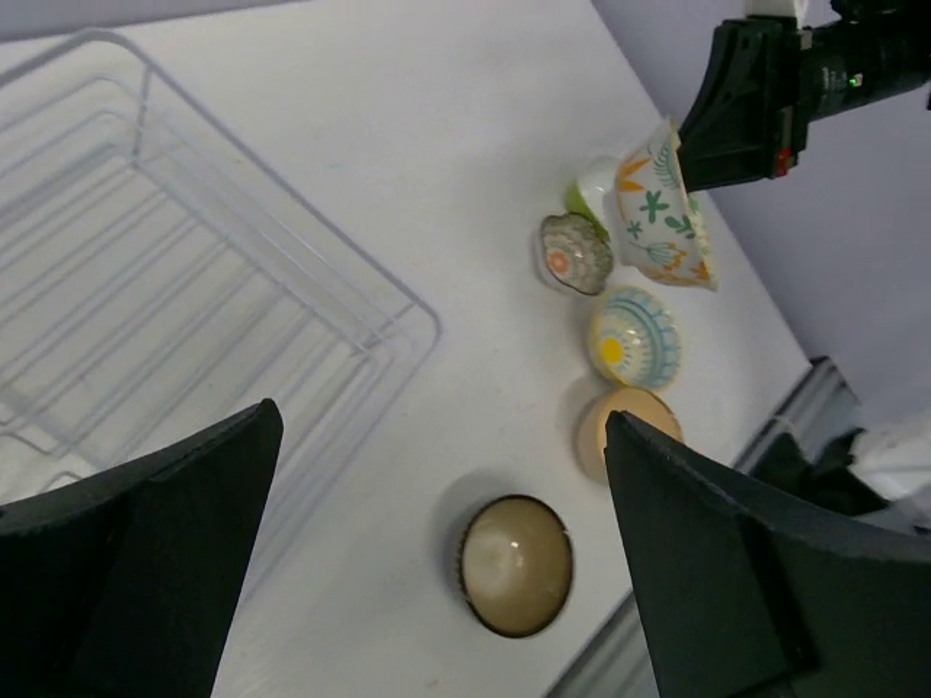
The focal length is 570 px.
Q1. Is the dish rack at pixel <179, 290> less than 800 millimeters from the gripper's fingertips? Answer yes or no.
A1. Yes.

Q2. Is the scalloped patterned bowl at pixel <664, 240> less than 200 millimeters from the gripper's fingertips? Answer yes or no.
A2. No.

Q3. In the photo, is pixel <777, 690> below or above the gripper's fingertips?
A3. Below.

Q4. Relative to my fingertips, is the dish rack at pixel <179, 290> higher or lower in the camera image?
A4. Higher.

